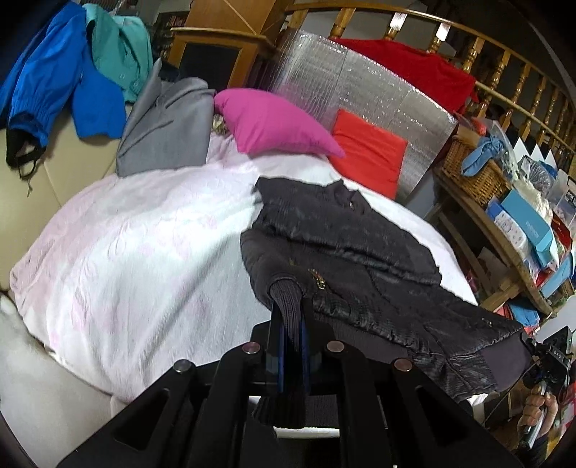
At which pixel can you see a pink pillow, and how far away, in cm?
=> (266, 122), 51.9 centimeters
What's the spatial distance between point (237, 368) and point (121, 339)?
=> Approximately 26.1 centimeters
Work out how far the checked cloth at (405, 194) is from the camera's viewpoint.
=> I don't see a checked cloth.
